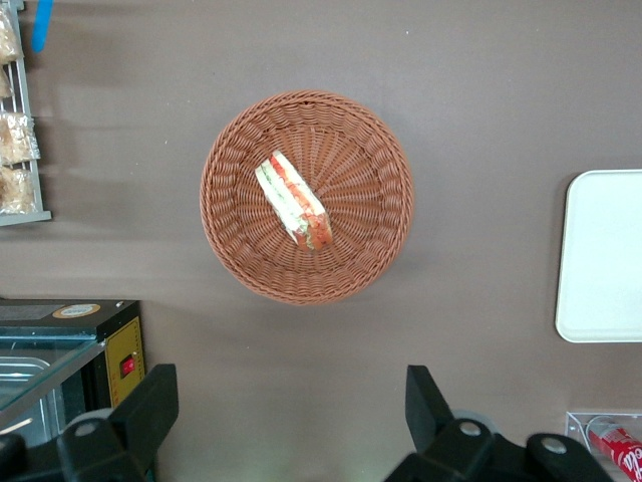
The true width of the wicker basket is 29.3cm.
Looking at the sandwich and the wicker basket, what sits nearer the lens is the sandwich.
